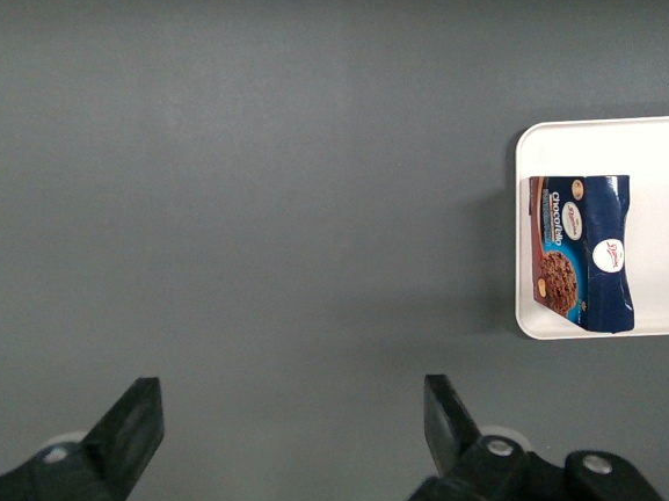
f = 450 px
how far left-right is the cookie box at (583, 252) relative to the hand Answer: I'd say 25.7 centimetres right.
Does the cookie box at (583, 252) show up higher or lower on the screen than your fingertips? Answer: In the photo, the cookie box at (583, 252) appears higher than the fingertips.
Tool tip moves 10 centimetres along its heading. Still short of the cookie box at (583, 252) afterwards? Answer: Yep.
